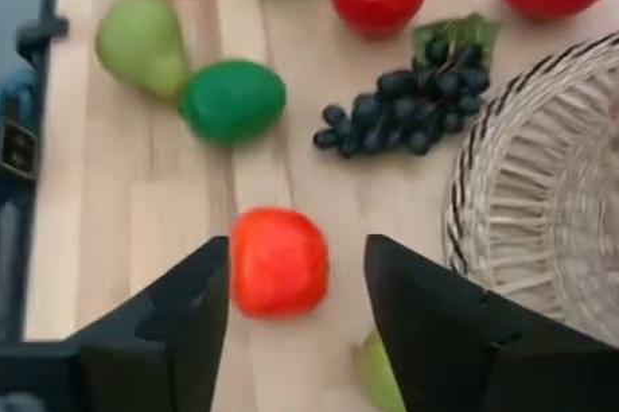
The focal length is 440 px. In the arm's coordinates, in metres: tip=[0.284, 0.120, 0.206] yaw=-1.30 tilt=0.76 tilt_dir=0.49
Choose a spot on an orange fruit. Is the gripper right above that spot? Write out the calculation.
Orange fruit: at (280, 263)
Spot straight below the gripper: (332, 315)
Gap right in the image ≈ -0.027 m
Gap up in the image ≈ 0.026 m
Image right, in the arm's axes = (cos(yaw), sin(yaw)) = (cos(-1.30), sin(-1.30)) = (0.267, -0.964)
Image up, in the arm's axes = (-sin(yaw), cos(yaw)) = (0.964, 0.267)
Move = gap right × image right + gap up × image up = -0.027 × (0.267, -0.964) + 0.026 × (0.964, 0.267) = (0.018, 0.033) m
Target = tip + move = (0.284, 0.120) + (0.018, 0.033) = (0.302, 0.153) m
Distance to move = √(0.018² + 0.033²) = 0.038 m
Lined up (within 0.02 m)? 0.038 ≥ 0.02, so no
